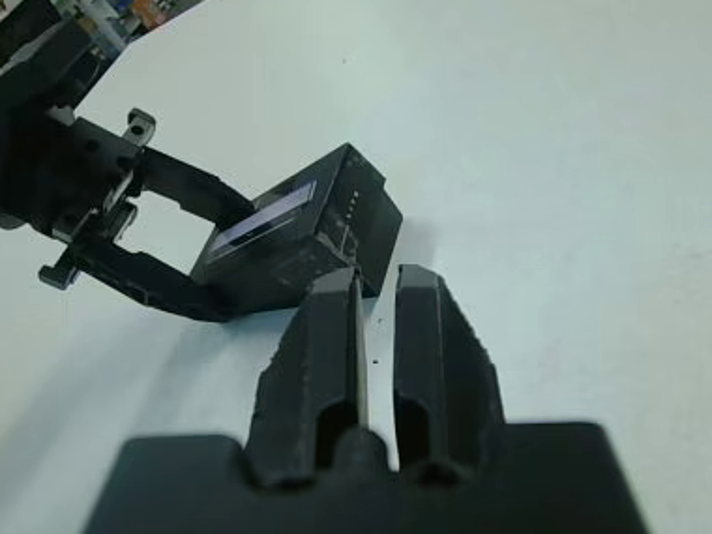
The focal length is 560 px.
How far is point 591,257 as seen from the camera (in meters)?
0.192

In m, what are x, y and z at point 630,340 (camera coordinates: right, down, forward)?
(0.083, 0.022, 0.165)

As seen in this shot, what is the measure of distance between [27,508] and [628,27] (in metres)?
0.390

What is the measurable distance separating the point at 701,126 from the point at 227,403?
22.4 centimetres

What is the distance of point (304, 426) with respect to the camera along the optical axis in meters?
0.077

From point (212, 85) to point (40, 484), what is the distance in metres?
0.418

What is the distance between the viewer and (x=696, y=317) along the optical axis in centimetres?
15.8

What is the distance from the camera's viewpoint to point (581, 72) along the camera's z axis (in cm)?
26.0

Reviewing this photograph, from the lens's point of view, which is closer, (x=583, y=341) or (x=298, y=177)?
(x=583, y=341)

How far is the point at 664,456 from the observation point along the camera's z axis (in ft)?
0.457

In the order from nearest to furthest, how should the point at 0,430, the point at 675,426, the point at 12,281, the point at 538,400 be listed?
the point at 675,426
the point at 538,400
the point at 0,430
the point at 12,281

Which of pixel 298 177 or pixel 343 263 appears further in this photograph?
pixel 298 177

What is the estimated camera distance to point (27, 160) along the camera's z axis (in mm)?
277

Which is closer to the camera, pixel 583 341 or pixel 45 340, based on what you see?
pixel 583 341

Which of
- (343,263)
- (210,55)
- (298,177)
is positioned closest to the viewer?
(343,263)

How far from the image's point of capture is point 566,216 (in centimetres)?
21.0

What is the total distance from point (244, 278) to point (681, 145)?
0.192 m

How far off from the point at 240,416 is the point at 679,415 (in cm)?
17.3

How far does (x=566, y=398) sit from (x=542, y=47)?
0.662 feet

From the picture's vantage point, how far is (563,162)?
23.0 cm

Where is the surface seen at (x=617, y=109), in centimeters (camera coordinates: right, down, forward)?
(10.8, -6.5, 23.1)

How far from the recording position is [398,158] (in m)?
0.303

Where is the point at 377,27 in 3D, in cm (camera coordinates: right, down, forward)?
(1.7, -18.2, 43.5)
